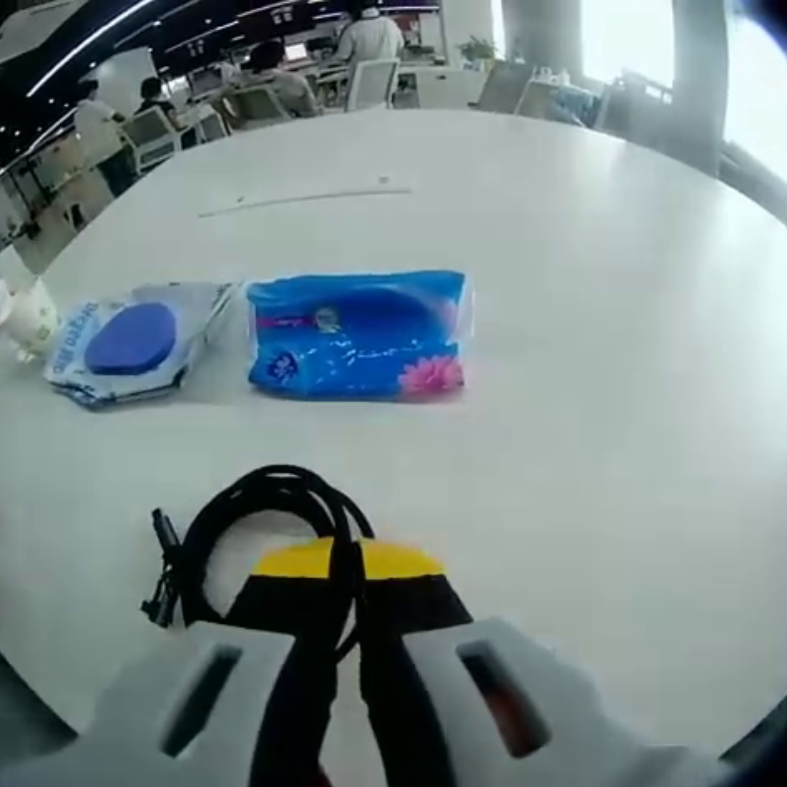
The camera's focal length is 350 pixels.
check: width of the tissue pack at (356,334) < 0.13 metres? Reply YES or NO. YES.
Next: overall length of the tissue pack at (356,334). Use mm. 130 millimetres.
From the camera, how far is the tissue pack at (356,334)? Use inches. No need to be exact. 8 inches.
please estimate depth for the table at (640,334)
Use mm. 195 millimetres.
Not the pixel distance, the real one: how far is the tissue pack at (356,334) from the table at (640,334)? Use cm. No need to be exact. 22 centimetres.
